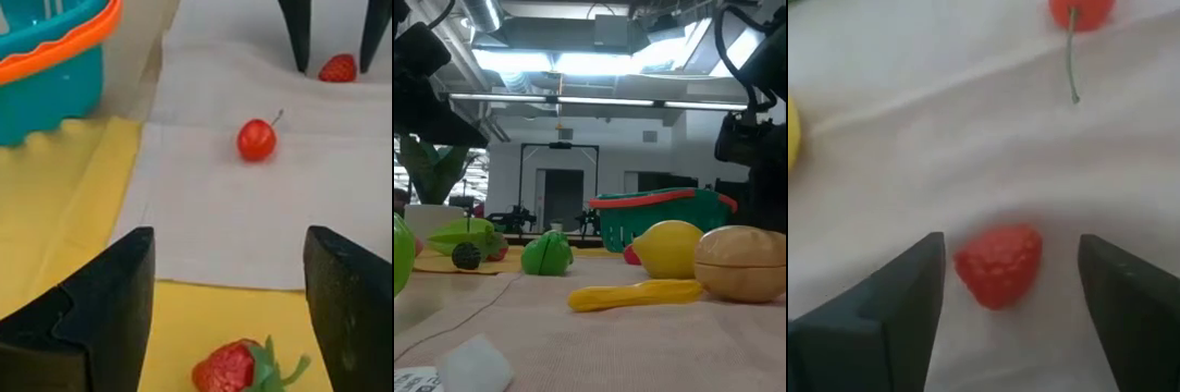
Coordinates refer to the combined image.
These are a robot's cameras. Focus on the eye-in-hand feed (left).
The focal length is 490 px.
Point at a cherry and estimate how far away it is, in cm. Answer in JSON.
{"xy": [258, 139], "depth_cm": 30.1}
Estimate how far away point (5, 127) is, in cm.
31.2
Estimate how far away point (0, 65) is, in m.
0.264
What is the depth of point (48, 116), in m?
0.328
